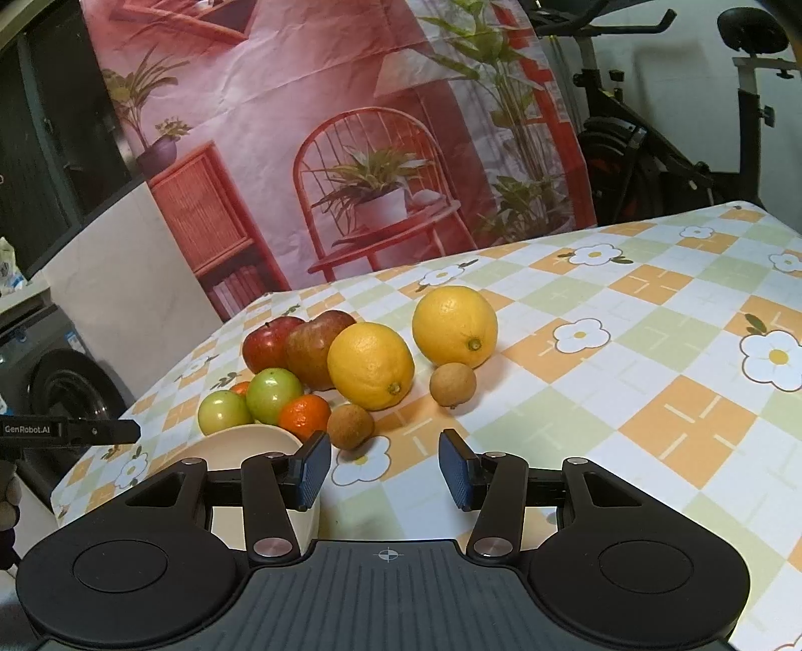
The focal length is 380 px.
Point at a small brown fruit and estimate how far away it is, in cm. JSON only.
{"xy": [452, 385], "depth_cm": 21.6}
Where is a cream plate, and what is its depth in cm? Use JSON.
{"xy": [226, 448], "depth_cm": 25.7}
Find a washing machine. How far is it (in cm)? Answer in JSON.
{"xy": [81, 389], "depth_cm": 102.6}
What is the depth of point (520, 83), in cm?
87.9
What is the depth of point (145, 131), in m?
0.706
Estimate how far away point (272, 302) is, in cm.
68.5
